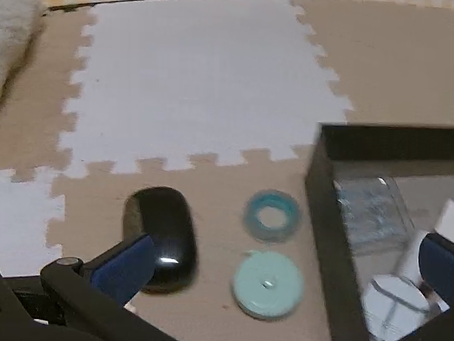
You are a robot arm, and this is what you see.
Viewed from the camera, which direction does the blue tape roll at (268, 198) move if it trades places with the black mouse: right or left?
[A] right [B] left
B

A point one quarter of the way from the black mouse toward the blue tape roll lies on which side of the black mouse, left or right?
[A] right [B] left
A

